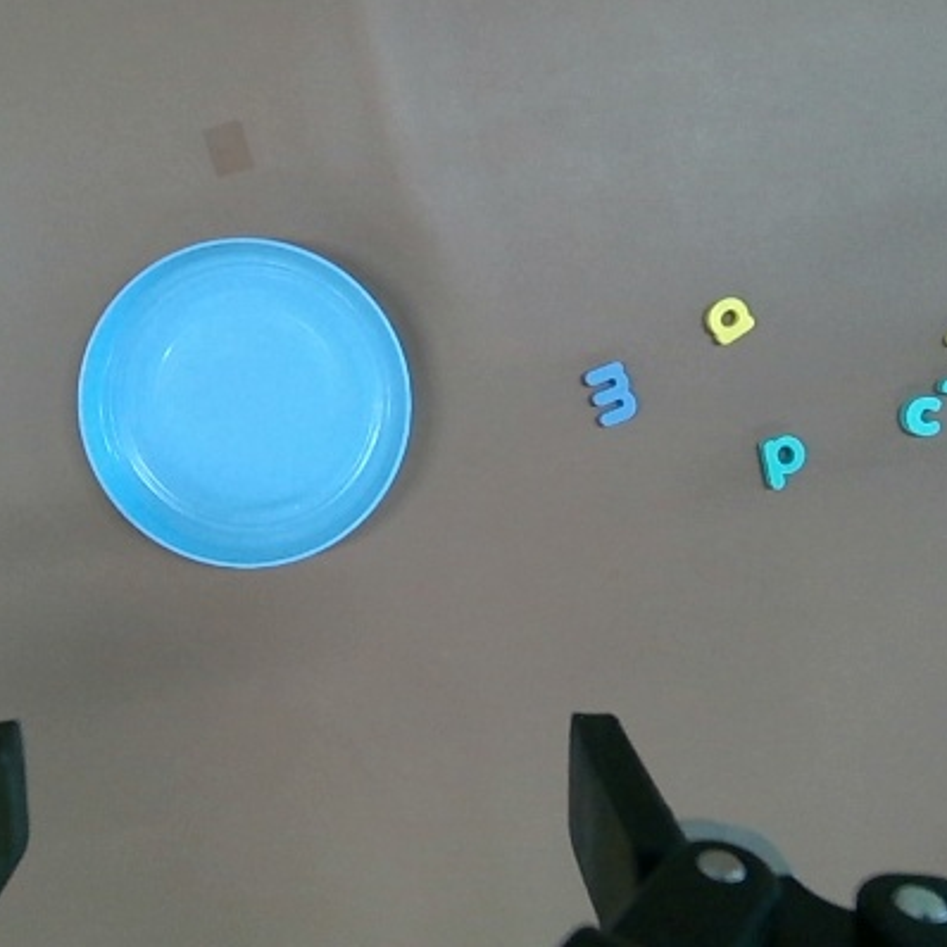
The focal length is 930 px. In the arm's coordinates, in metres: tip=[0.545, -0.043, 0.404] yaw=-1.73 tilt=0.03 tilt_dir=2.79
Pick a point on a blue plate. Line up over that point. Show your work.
Blue plate: pixel (243, 386)
Spot straight below the gripper: (347, 411)
Gap right in the picture ≈ -0.063 m
Gap up in the picture ≈ 0.016 m
Picture right, in the arm's axes = (cos(yaw), sin(yaw)) = (cos(-1.73), sin(-1.73)) = (-0.159, -0.987)
Picture up, in the arm's axes = (-sin(yaw), cos(yaw)) = (0.987, -0.159)
Move = gap right × picture right + gap up × picture up = -0.063 × (-0.159, -0.987) + 0.016 × (0.987, -0.159) = (0.026, 0.060) m
New position = tip + move = (0.545, -0.043) + (0.026, 0.060) = (0.571, 0.017) m
Length of the move = √(0.026² + 0.060²) = 0.065 m
Lined up to begin with (within 0.02 m)? 0.065 ≥ 0.02, so no
